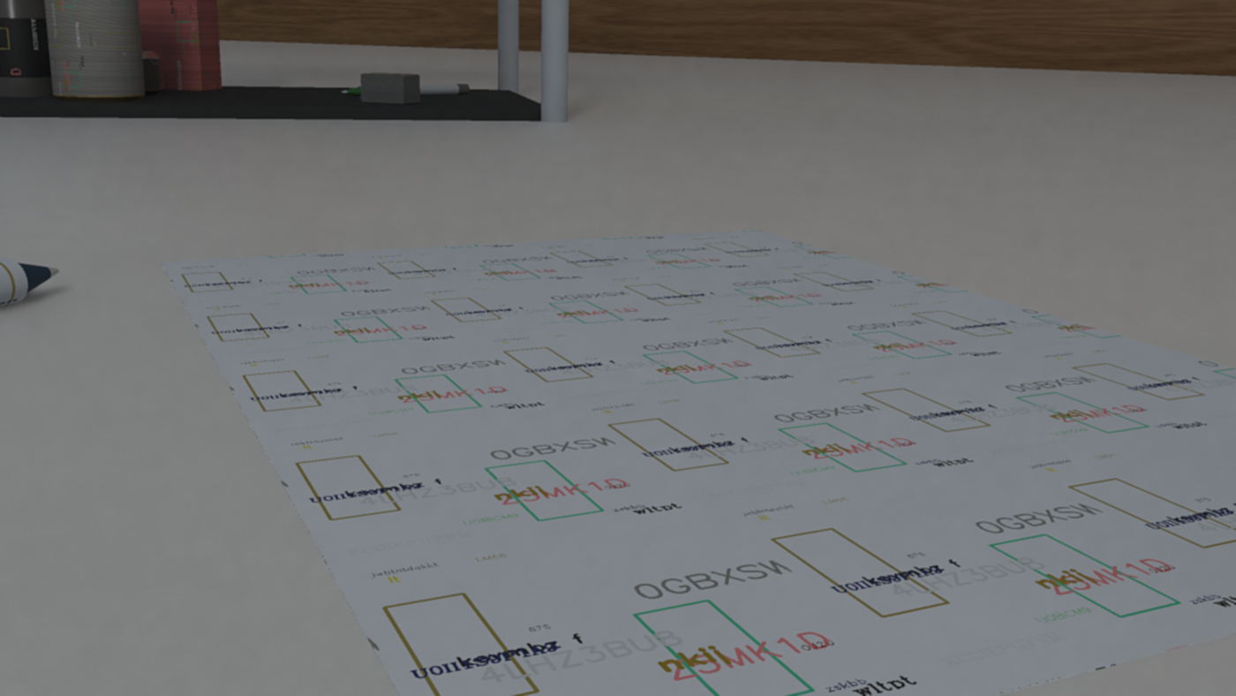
is the spot at pixel (1217, 276) closer than 20 centimeters to the camera
Answer:
No.
Which is closer to where the photo was taken from, the spot at pixel (409, 480) or the spot at pixel (994, 646)?
Answer:
spot at pixel (994, 646)
Estimate depth: the spot at pixel (1014, 481). (in cm) Digits only.
Answer:
20.4
which is nearer, the spot at pixel (1149, 391) or the spot at pixel (808, 454)
Answer:
spot at pixel (808, 454)
